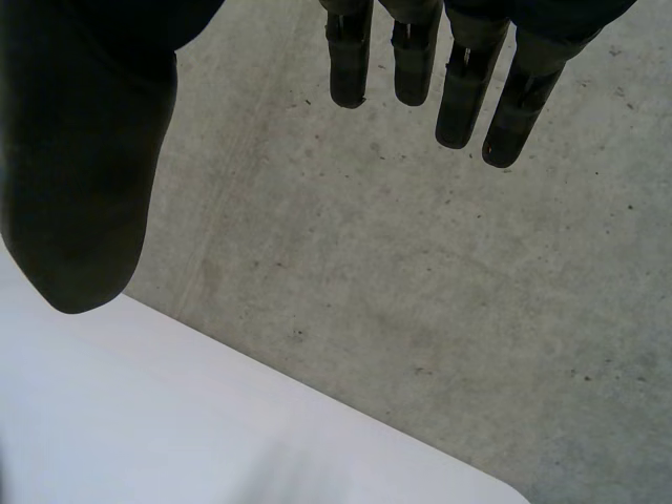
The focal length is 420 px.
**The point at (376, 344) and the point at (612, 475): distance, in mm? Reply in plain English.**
Going straight from the point at (376, 344) to the point at (612, 475) covers 412 millimetres.

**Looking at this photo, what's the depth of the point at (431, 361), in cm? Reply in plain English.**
The depth of the point at (431, 361) is 66.0 centimetres.

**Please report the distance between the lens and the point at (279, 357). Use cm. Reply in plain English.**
The point at (279, 357) is at a depth of 69.9 centimetres.

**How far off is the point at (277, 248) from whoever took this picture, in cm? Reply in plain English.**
The range from the camera to the point at (277, 248) is 68.2 centimetres.

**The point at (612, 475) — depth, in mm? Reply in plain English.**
The camera is separated from the point at (612, 475) by 633 millimetres.

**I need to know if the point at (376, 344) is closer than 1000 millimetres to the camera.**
Yes

